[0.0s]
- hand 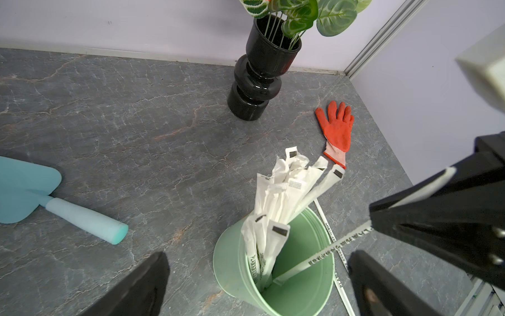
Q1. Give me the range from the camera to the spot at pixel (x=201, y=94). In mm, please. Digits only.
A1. 431

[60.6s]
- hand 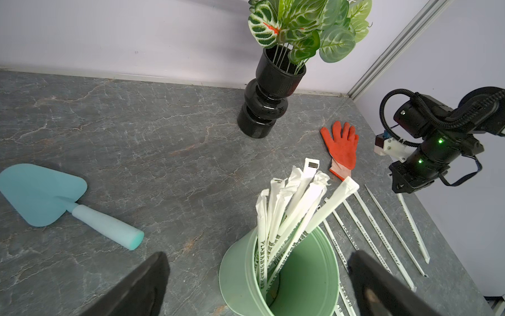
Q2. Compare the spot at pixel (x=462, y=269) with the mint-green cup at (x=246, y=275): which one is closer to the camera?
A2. mint-green cup at (x=246, y=275)

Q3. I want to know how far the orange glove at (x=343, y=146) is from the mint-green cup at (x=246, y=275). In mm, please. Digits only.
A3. 482

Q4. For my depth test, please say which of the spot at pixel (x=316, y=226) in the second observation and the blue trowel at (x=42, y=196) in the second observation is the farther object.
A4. blue trowel at (x=42, y=196) in the second observation

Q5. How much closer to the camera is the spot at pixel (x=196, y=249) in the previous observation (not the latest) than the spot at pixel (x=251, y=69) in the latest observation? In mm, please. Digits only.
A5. 246

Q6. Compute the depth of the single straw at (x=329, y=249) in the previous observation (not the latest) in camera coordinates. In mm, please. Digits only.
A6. 165

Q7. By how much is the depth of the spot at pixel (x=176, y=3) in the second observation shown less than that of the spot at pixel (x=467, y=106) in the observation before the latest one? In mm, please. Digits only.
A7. 114

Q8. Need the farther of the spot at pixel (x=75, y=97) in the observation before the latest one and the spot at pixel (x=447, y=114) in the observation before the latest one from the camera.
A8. spot at pixel (x=447, y=114) in the observation before the latest one

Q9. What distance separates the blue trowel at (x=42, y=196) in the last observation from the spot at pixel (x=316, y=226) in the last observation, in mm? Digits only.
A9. 377

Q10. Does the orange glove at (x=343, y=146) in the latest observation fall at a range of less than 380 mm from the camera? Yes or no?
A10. No.

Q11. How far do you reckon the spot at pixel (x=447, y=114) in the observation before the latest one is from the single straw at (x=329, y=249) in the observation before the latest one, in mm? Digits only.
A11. 635

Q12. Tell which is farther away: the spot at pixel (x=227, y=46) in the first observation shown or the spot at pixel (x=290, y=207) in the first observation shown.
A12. spot at pixel (x=227, y=46) in the first observation shown

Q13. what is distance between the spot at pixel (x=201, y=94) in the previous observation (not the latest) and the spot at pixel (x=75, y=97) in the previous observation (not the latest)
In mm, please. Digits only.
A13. 220

